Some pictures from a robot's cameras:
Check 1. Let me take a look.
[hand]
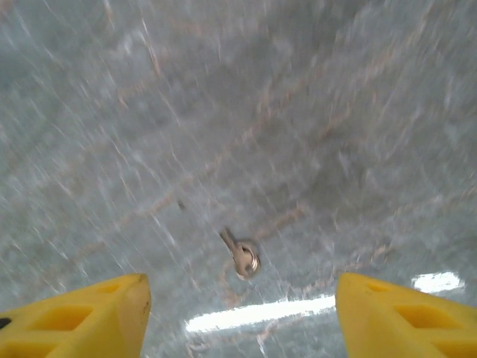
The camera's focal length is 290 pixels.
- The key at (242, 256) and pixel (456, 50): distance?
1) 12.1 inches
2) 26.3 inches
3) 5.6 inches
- 3
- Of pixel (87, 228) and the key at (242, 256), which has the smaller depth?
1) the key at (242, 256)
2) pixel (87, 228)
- 1
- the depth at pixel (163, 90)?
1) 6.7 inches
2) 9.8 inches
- 1
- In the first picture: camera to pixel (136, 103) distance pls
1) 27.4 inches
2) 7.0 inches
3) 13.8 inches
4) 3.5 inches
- 2
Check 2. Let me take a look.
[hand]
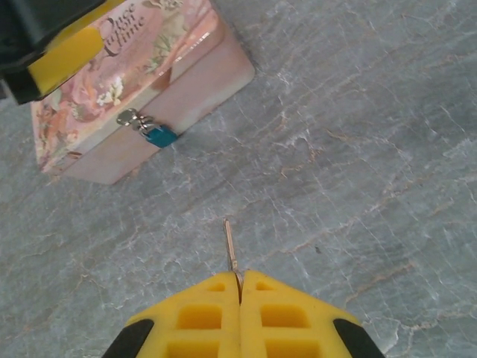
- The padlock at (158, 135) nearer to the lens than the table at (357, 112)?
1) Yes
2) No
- 2
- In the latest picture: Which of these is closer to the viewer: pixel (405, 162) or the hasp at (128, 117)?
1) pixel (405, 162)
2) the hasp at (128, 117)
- 1
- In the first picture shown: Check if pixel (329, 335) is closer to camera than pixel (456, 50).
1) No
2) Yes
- 1
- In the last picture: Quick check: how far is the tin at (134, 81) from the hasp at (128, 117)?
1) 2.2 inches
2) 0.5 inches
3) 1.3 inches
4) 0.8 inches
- 3
